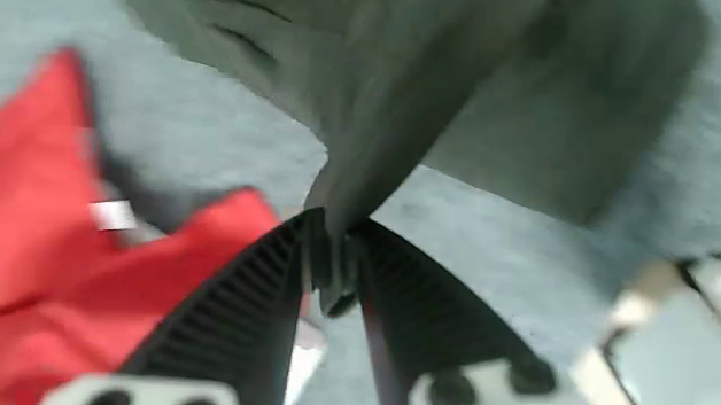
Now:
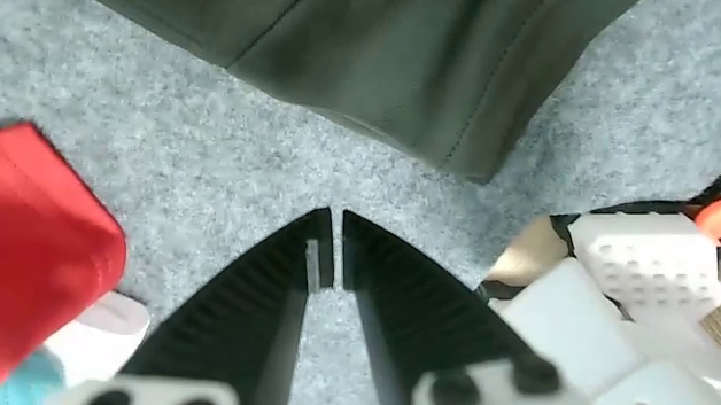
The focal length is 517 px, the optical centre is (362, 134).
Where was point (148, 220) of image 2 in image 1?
hidden
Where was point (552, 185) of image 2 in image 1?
[666, 231]
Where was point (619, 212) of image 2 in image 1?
out of view
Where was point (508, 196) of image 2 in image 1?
[621, 242]
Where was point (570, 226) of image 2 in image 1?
[695, 274]
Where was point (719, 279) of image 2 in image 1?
out of view
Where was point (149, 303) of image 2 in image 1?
[326, 331]
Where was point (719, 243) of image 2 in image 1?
out of view
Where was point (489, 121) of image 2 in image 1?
[587, 172]
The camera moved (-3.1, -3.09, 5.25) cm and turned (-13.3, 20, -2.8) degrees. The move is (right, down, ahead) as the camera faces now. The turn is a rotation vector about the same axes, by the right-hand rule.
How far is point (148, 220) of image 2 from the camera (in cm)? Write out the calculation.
In image 1: hidden, so can't triangulate
Depth ≈ 18.6 cm
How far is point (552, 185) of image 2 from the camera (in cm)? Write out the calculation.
In image 1: (666, 231)
Lens distortion: small
With the camera's turn undone = (666, 231) rotated by (13.3, -20, 2.8) degrees = (452, 113)
Parallax in x = 452 − 552 = -100 px
Pixels from centre = 452 − 362 = 90 px
Depth = (focal length × move right − pixels from centre × move ahead) ÷ parallax = (517 × (-3.1) − 90 × 5.25) ÷ (-100) = (-1602.7 − 472.5) ÷ (-100) = -2075.2 ÷ (-100) = 20.8 cm
